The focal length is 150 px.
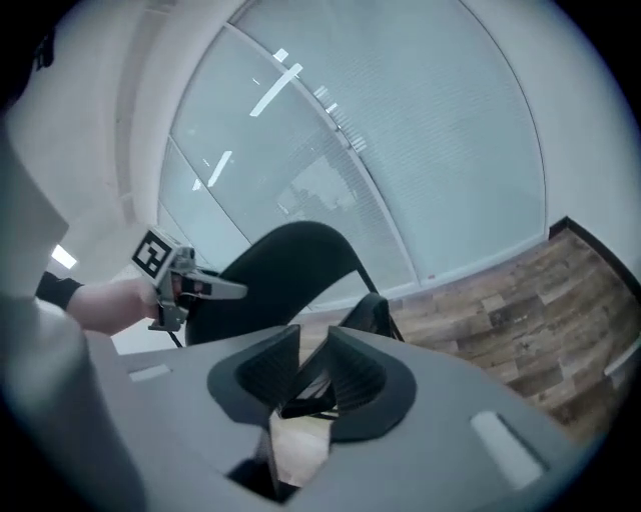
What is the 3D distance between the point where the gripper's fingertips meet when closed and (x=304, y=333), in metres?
1.599

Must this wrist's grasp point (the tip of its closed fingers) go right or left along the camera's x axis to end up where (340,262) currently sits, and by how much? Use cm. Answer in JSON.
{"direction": "right", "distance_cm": 5.3}

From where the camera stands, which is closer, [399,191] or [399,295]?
[399,191]

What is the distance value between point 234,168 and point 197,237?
1.376 m

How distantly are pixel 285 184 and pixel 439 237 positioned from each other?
3.443ft

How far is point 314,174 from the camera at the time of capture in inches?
33.78

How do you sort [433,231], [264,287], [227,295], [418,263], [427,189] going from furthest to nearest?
[418,263] → [433,231] → [427,189] → [264,287] → [227,295]

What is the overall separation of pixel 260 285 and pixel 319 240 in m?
0.143

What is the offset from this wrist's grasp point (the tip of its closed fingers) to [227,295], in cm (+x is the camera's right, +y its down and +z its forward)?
(-13.9, 1.2, 11.0)

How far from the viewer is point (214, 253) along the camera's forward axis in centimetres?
184.8

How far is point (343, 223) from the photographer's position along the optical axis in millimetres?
984

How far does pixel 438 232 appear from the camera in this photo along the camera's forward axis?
77.5 centimetres

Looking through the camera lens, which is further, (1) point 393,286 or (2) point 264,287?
(1) point 393,286

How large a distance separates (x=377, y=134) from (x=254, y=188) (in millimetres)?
909

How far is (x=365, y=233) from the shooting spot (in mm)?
968

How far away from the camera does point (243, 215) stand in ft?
4.132

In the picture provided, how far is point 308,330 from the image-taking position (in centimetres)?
149.7

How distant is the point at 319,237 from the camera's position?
29.9 centimetres

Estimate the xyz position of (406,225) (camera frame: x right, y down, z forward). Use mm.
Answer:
(523, -177, 827)

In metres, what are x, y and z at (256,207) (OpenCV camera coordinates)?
(-0.510, -0.391, 1.162)

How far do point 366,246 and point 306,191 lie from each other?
54.5cm

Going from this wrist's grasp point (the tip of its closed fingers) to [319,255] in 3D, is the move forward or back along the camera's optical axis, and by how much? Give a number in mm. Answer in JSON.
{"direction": "forward", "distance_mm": 196}

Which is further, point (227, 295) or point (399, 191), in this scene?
point (399, 191)

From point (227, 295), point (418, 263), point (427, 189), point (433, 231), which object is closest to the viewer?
point (227, 295)

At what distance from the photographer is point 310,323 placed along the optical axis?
61.86 inches

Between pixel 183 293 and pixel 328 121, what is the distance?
3.049 feet

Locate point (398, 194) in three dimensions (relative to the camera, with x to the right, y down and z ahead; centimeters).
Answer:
(43.7, -33.5, 74.8)
